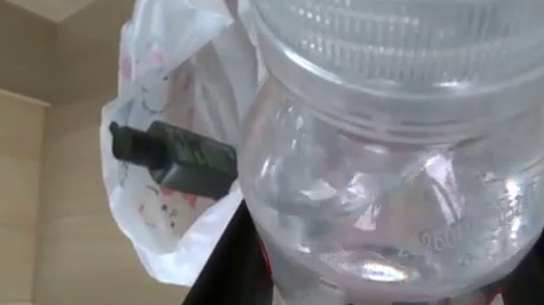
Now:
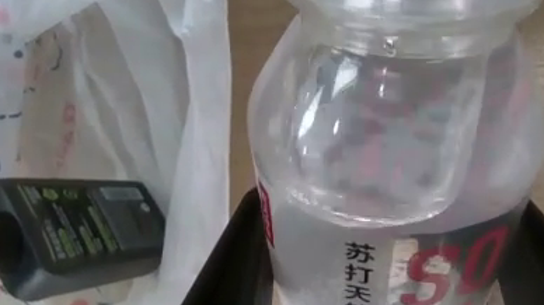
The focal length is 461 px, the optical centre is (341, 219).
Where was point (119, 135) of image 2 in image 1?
[219, 117]
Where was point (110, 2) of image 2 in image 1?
[218, 40]
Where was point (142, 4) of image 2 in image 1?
[235, 36]
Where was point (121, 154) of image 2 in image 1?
[219, 129]
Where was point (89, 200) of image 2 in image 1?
[200, 142]
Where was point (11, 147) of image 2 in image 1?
hidden
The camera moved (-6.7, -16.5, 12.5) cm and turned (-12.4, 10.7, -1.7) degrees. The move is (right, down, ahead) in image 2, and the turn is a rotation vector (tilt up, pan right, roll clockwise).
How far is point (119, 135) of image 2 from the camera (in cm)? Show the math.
Same point in image 1: (219, 117)
Lens distortion: small
Corrected for the turn = (219, 117) rotated by (12.4, -10.7, 1.7) degrees = (111, -13)
Shift in y = -13 - 135 = -148 px
Pixels from centre = -13 - 219 = -232 px
Depth = (focal length × move down - pixels from centre × move ahead) / shift = (461 × (-16.5) - (-232) × 12.5) / (-148) = (-7606.5 - (-2900)) / (-148) = -4706.5 / (-148) = 31.8 cm
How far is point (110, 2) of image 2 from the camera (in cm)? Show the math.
Same point in image 1: (218, 40)
Lens distortion: small
Corrected for the turn = (218, 40) rotated by (12.4, -10.7, 1.7) degrees = (105, -114)
Shift in y = -114 - 2 = -116 px
Pixels from centre = -114 - 219 = -333 px
Depth = (focal length × move down - pixels from centre × move ahead) / shift = (461 × (-16.5) - (-333) × 12.5) / (-116) = (-7606.5 - (-4162.5)) / (-116) = -3444 / (-116) = 29.7 cm
